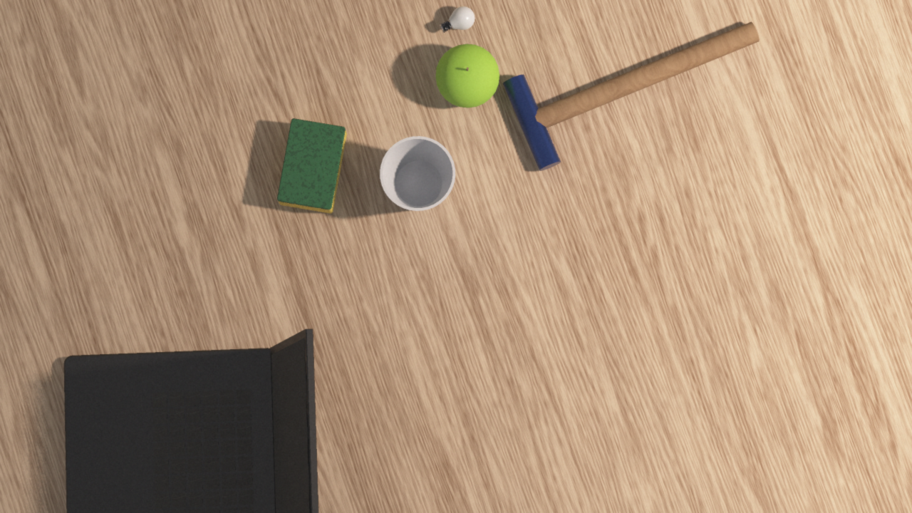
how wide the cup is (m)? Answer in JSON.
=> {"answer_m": 0.08}
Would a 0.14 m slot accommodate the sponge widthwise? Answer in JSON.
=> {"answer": true}
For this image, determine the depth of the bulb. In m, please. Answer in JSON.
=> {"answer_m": 2.78}
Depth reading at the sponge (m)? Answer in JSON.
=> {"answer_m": 2.75}
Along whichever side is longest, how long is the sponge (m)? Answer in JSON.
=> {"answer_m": 0.10}
